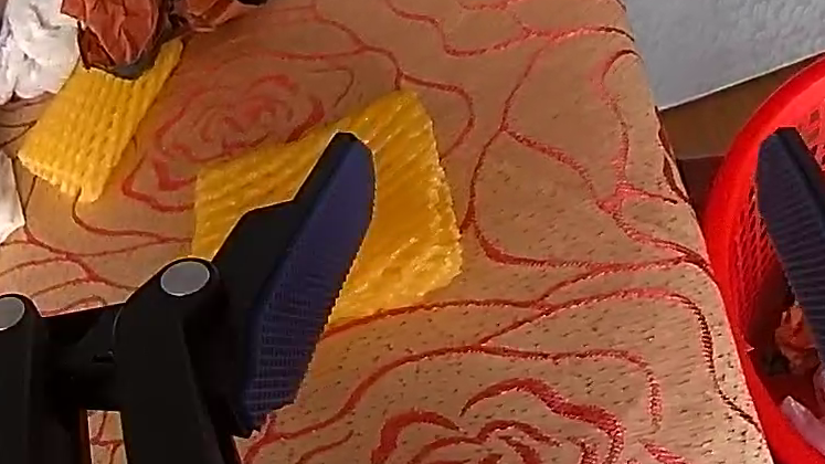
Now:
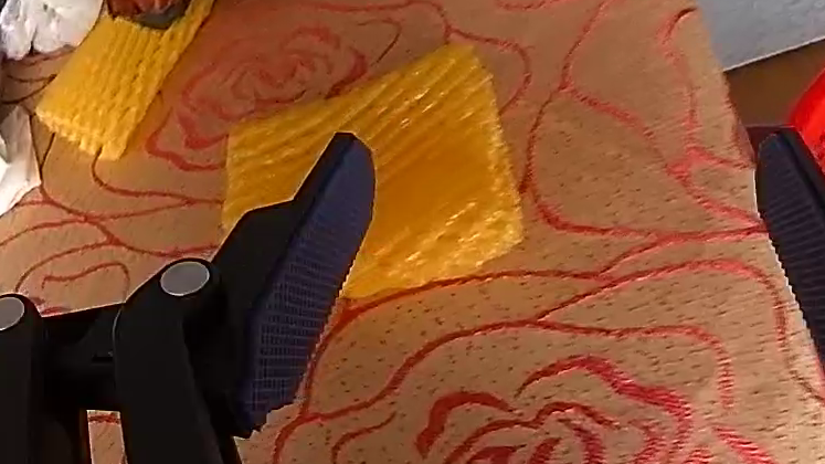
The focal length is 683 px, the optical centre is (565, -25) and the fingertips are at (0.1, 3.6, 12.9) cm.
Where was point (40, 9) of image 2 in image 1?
[21, 59]
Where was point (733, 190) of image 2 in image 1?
[662, 223]
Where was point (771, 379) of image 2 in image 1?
[697, 399]
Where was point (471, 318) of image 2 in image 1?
[418, 344]
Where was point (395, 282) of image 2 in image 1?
[347, 312]
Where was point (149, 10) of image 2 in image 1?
[121, 61]
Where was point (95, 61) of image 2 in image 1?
[72, 109]
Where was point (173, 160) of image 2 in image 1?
[147, 202]
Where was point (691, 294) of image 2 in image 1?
[621, 320]
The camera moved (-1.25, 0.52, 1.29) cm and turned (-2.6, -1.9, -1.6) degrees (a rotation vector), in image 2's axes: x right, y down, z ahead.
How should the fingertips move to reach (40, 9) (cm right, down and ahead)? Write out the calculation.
Match in image 1: (21, 59)
Lens distortion: too large to triangulate
Depth by eye ≈ 20.6 cm
Right of the camera ≈ -20.4 cm
Down from the camera ≈ 1.3 cm
From the fingertips = (right, down, depth) − fingertips = (-20.4, 1.3, 20.6) − (0.1, 3.6, 12.9) = (-20.5, -2.3, 7.7) cm
If I closed now, would that point be between the fingertips? no
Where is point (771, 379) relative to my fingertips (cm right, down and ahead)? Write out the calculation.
Match in image 1: (697, 399)
Lens distortion: too large to triangulate
Depth by eye ≈ 12.8 cm
Right of the camera ≈ 4.6 cm
Down from the camera ≈ 9.0 cm
From the fingertips = (right, down, depth) − fingertips = (4.6, 9.0, 12.8) − (0.1, 3.6, 12.9) = (4.5, 5.4, -0.1) cm
If I closed now, would that point be between the fingertips? no
